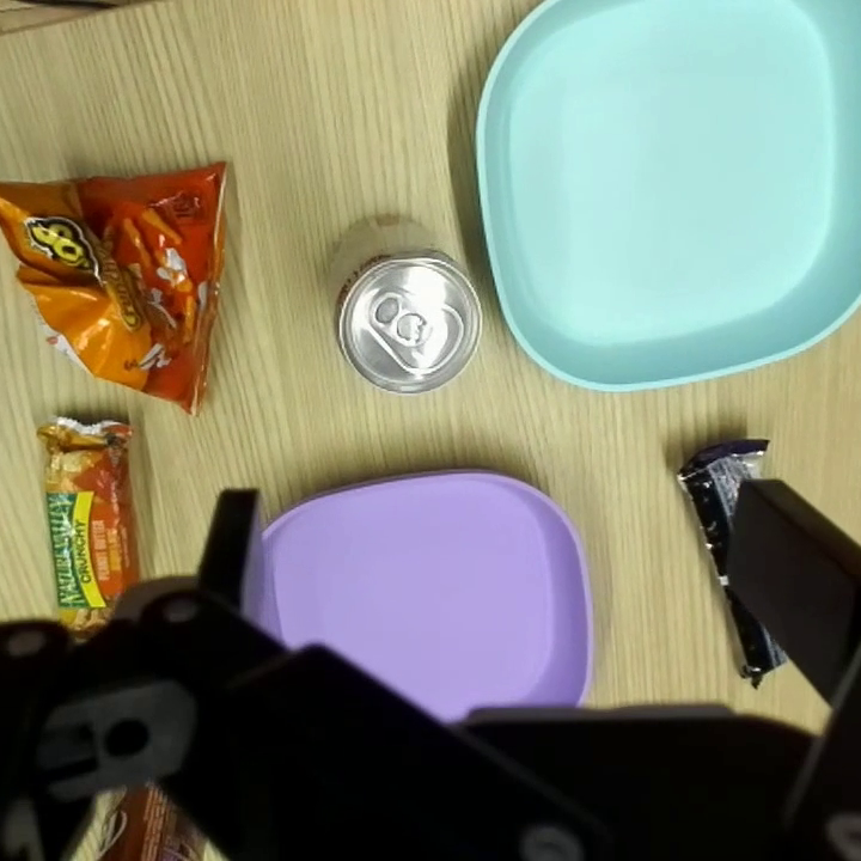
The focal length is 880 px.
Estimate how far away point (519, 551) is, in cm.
48.0
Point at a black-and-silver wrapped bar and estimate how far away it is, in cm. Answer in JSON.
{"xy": [715, 514], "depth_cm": 46.2}
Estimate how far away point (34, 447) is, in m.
0.451
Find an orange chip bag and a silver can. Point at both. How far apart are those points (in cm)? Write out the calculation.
Orange chip bag: at (135, 281), depth: about 37.1 cm
Silver can: at (410, 322), depth: about 32.6 cm
Difference in the image plane: about 11.5 cm
Depth difference = 37.1 - 32.6 = 4.5 cm
Total distance = sqrt(difference in the image plane^2 + depth difference^2) = sqrt(11.5^2 + 4.5^2) = 12.3 cm
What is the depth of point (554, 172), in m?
0.415
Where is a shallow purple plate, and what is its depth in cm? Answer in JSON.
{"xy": [427, 586], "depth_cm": 48.6}
